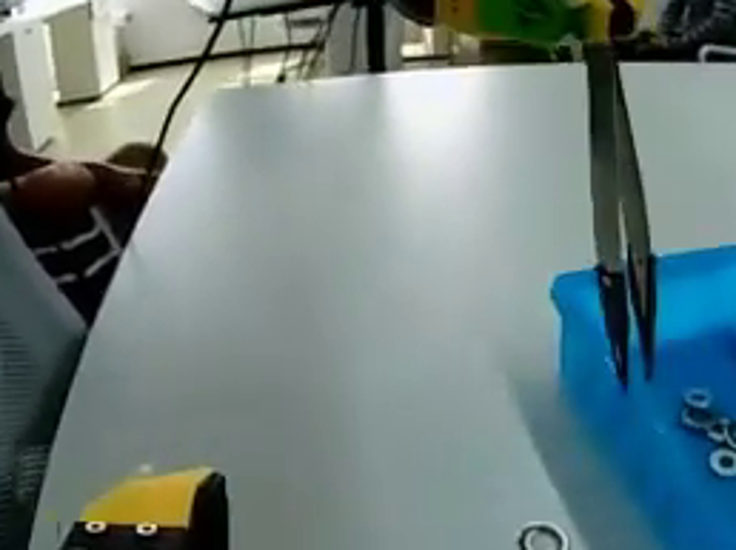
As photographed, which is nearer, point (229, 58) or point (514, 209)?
point (514, 209)

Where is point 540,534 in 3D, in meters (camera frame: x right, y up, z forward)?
(0.060, -0.101, 0.211)

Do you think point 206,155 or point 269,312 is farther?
point 206,155

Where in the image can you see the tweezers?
(617, 218)

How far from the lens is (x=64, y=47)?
3638 millimetres

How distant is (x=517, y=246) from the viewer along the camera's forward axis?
1.295 feet

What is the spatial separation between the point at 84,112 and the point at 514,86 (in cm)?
374.9

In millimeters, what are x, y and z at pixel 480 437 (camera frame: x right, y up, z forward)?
(47, -73, 260)

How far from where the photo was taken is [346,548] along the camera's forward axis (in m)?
0.22

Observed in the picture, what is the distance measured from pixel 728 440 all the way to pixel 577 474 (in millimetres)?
70

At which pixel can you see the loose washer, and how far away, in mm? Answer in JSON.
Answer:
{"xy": [546, 540], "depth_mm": 209}

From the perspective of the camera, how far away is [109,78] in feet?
13.41

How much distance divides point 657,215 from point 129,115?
364.6 centimetres

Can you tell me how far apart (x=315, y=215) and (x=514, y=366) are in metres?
0.22

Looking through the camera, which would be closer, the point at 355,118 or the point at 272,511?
the point at 272,511

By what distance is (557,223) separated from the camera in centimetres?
41.6

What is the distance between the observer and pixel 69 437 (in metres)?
0.28

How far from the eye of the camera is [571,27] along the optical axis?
0.11 meters

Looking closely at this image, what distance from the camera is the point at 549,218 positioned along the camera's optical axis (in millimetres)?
423
